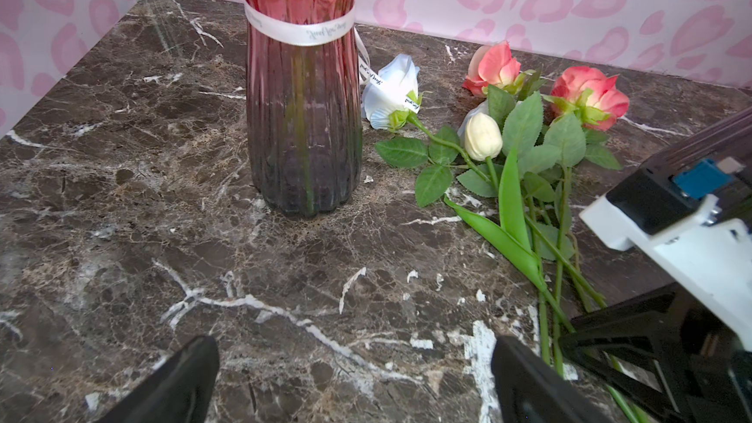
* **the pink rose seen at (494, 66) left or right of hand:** right
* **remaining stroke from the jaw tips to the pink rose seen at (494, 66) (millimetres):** 323
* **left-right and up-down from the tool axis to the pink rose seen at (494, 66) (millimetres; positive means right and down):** [176, -48]
